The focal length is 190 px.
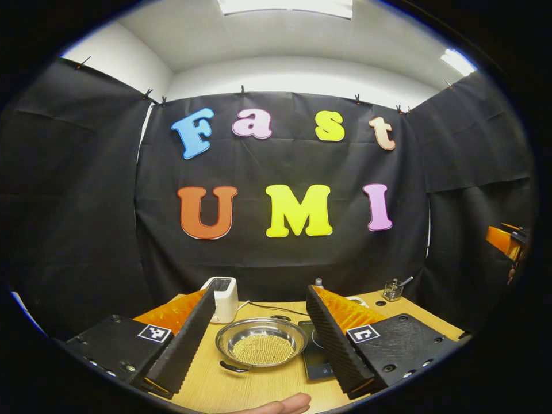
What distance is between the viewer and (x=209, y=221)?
0.872 m

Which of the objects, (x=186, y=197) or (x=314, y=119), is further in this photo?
(x=314, y=119)

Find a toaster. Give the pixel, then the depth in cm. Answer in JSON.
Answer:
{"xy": [221, 295], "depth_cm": 53.3}

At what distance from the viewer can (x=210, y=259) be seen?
83.9 cm

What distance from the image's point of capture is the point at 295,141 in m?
0.958

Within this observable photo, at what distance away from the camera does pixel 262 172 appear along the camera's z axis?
92.9 centimetres

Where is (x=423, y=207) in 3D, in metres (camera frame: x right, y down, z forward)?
(0.883, 0.000, 0.839)

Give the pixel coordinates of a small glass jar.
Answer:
(392, 288)

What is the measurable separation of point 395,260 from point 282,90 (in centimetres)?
144.4

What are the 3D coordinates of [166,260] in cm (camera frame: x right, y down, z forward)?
(-57.4, 32.1, 80.8)

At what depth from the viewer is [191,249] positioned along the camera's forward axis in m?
0.831

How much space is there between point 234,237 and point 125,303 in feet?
2.315

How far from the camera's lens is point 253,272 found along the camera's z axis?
2.799 feet

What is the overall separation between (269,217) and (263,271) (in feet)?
1.002

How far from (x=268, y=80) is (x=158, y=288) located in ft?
5.760

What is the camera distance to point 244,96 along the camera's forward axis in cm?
97.3

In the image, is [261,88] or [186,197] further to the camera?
[261,88]

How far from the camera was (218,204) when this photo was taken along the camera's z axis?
888 mm

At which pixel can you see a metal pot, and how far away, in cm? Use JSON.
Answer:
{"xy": [261, 343], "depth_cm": 42.6}
